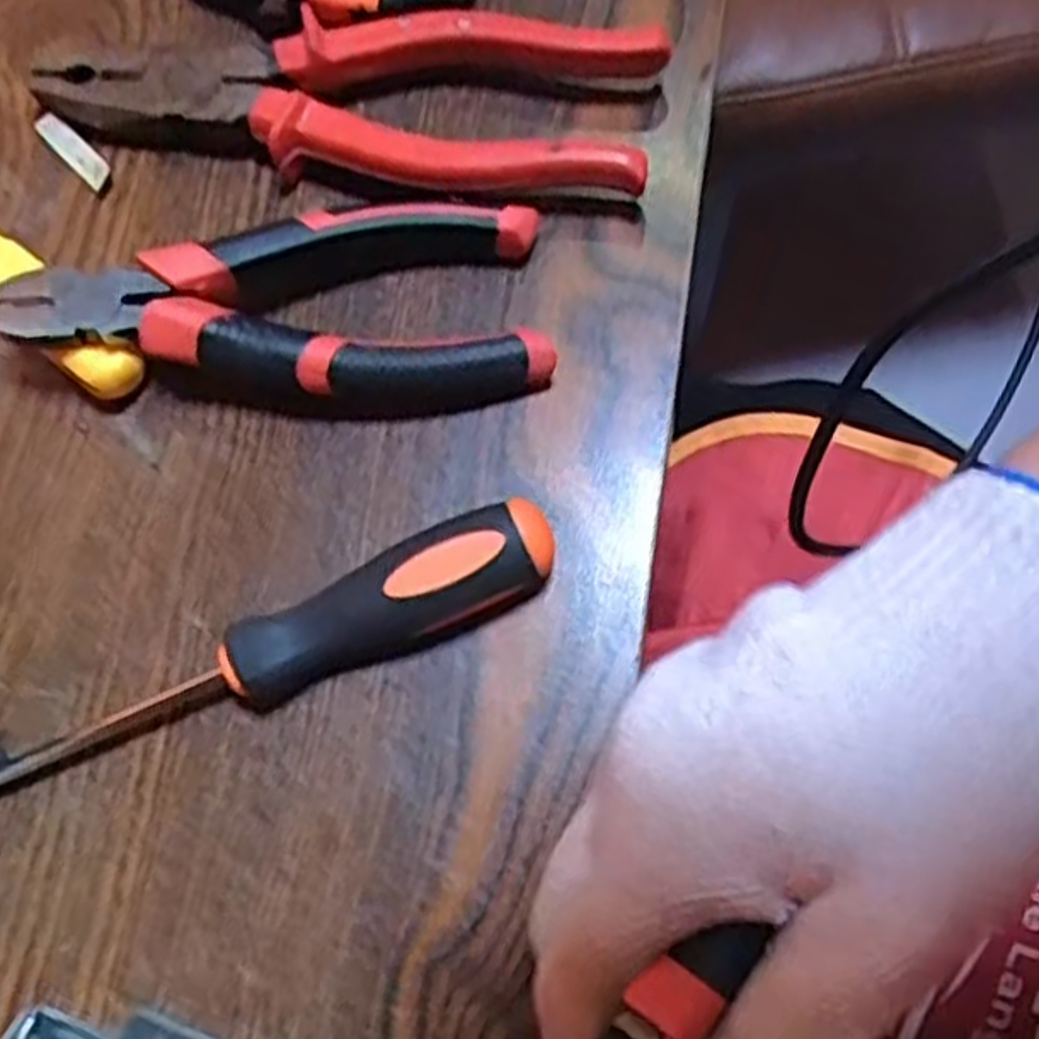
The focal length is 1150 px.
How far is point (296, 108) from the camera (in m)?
0.337
